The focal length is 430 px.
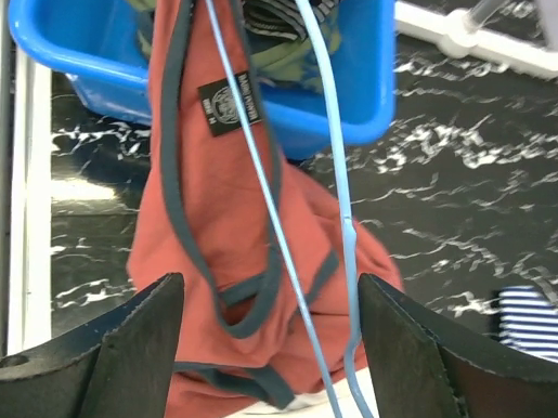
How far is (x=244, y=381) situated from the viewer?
34.5 cm

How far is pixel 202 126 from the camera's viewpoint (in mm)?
317

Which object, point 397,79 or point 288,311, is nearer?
point 288,311

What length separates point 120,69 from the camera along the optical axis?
0.313 m

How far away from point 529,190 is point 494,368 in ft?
1.947

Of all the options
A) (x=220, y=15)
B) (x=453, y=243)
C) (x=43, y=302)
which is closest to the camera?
(x=220, y=15)

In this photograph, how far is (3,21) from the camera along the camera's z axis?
43.0 centimetres

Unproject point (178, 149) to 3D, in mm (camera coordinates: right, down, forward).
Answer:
(-75, -44, 318)

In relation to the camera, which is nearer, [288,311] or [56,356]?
[56,356]

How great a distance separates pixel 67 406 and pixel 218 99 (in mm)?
272

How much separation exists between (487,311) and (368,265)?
202 millimetres

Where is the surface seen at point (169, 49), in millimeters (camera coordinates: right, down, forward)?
(-76, -111, 297)

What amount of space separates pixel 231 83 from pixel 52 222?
0.718ft

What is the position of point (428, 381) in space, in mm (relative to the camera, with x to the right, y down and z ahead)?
(29, 34, 81)

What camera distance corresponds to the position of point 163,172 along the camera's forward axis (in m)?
0.312

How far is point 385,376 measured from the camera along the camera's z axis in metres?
0.112

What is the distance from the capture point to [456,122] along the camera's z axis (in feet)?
1.868

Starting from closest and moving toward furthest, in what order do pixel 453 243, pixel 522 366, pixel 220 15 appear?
1. pixel 522 366
2. pixel 220 15
3. pixel 453 243

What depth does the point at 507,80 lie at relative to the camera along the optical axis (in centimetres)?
62.4

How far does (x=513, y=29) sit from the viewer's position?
2.163 ft

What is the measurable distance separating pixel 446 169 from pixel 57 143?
1.467ft

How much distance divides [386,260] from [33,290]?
32.6 cm
